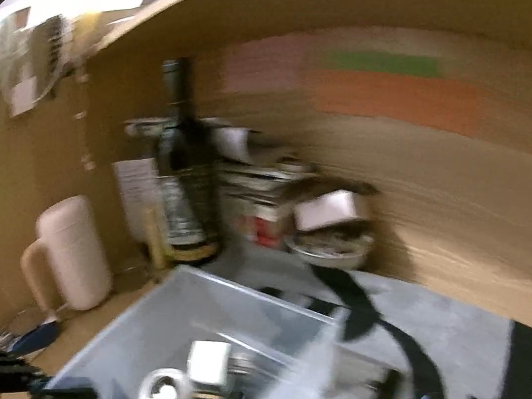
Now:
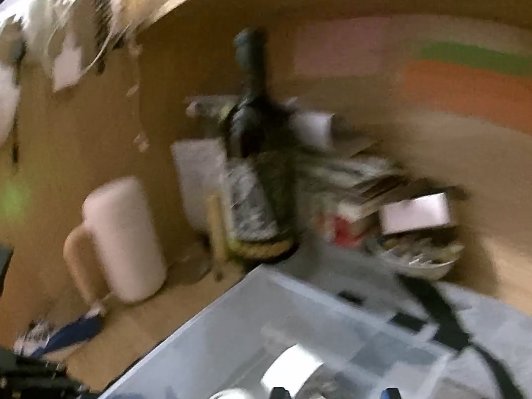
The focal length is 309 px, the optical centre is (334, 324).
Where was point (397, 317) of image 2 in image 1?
[313, 304]
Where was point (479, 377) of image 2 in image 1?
[390, 351]
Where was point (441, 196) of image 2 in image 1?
[348, 192]
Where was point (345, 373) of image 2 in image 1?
[262, 355]
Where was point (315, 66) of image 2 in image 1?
[241, 83]
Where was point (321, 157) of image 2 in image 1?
[239, 167]
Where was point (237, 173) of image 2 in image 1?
[167, 187]
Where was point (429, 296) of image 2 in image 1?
[342, 283]
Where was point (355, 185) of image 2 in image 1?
[271, 190]
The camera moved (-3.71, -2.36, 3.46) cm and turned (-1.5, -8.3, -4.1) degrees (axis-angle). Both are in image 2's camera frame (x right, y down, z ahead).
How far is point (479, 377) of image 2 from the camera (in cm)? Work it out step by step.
Same point in image 1: (390, 351)
Lens distortion: too large to triangulate
Estimated depth ~ 25.6 cm
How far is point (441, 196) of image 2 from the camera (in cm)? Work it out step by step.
Same point in image 1: (348, 192)
Lens distortion: too large to triangulate
Estimated depth ~ 29.0 cm
